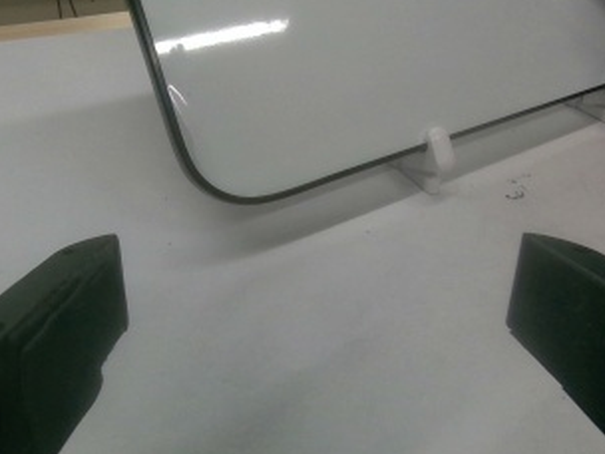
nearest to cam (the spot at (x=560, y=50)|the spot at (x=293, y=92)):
spot at (x=293, y=92)
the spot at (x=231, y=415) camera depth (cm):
15.0
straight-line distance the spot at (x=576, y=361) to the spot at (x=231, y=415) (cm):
11.0
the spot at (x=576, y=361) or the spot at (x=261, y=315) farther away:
spot at (x=261, y=315)
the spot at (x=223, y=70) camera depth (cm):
17.3
